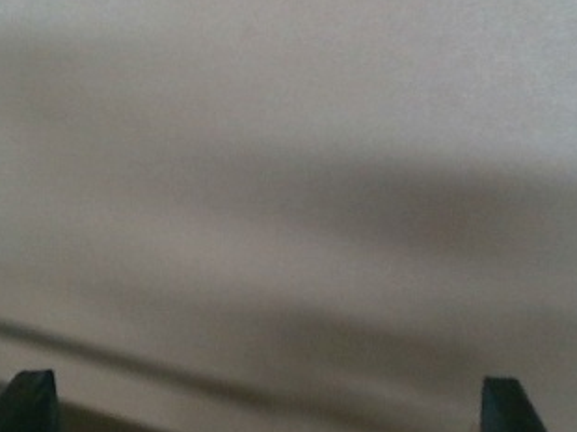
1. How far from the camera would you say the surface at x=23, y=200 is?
Approximately 35.2 cm
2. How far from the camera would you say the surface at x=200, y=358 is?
Approximately 32.8 cm
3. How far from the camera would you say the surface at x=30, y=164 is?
Approximately 34.8 cm
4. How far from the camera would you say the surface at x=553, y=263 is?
Approximately 27.0 cm
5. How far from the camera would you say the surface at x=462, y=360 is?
Approximately 28.7 cm
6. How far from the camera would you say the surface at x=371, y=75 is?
Approximately 28.4 cm
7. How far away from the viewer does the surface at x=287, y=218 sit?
Approximately 30.5 cm
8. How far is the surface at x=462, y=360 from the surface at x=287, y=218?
Approximately 9.0 cm
